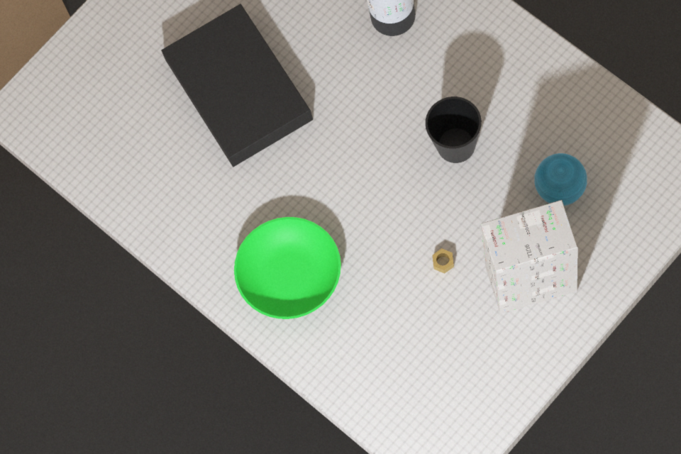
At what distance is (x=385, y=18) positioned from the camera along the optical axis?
2.788 m

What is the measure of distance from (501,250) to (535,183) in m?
0.193

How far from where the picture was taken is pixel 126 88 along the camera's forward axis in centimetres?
285.0

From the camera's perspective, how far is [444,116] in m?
2.748

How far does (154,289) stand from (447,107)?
41.94 inches

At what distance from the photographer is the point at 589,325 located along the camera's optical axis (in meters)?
2.677

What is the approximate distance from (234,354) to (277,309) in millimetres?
907

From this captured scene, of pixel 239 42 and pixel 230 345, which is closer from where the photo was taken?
pixel 239 42

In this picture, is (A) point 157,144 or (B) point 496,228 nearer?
(B) point 496,228

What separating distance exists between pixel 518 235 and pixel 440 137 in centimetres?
27.4

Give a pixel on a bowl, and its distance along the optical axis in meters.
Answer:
[287, 268], 2.737 meters

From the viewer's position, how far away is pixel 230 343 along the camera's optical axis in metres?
3.613

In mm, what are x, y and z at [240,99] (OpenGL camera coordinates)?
(-130, 166, -2790)

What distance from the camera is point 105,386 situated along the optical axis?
11.840 feet

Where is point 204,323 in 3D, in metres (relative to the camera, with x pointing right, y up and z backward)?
(-0.230, -0.164, -3.629)

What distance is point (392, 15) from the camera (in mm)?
2779

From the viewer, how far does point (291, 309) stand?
2710 millimetres

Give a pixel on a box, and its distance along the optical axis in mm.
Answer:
(530, 256), 2535 mm
